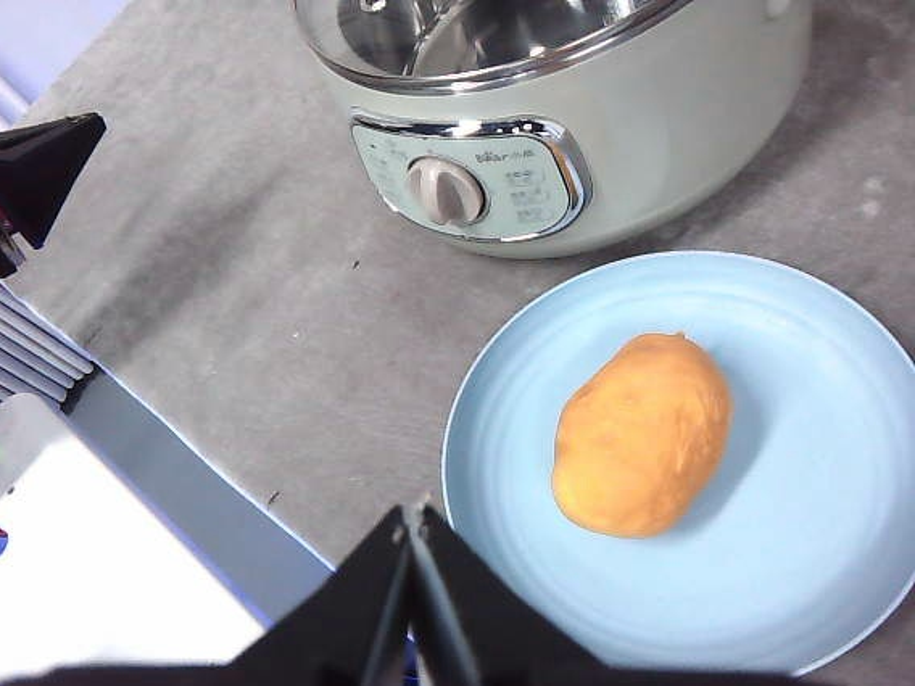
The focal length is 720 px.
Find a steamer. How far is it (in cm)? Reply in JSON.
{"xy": [658, 113], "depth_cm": 30.8}
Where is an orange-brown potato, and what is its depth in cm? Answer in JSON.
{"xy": [643, 433], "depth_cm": 28.2}
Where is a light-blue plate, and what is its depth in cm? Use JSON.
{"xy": [835, 532], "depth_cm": 29.1}
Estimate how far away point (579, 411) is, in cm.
30.0
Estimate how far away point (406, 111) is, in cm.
32.2
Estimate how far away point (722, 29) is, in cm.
29.0
